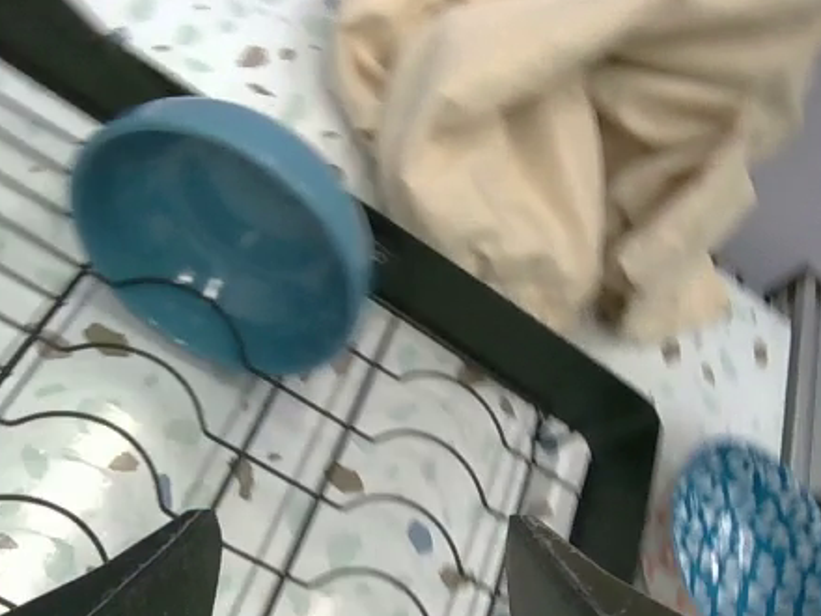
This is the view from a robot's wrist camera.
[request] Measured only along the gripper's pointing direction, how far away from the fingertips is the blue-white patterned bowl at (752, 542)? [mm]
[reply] Something like 134 millimetres.
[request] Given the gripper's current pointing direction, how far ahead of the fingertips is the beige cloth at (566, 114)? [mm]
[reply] 287 millimetres more.
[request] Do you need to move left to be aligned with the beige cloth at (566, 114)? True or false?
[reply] False
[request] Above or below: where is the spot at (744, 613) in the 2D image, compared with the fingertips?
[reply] The spot at (744, 613) appears below the fingertips in the 2D image.
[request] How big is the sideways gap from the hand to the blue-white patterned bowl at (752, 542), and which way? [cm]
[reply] 20.8 centimetres right, more or less.
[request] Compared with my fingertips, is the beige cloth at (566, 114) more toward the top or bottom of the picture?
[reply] The beige cloth at (566, 114) is nearer the top of the picture than the fingertips.
